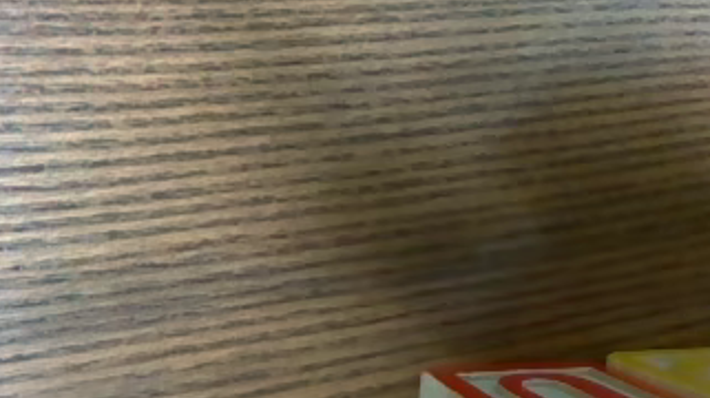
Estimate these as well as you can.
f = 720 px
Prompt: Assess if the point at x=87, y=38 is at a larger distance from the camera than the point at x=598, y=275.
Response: no

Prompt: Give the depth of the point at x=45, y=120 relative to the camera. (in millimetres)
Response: 85 mm

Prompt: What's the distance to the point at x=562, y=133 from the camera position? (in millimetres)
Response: 108 mm

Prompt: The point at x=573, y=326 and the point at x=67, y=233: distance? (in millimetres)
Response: 74 mm

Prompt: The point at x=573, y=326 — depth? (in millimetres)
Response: 110 mm

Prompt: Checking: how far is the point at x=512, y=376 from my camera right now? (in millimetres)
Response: 99 mm

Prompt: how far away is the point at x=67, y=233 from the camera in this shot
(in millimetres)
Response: 87 mm

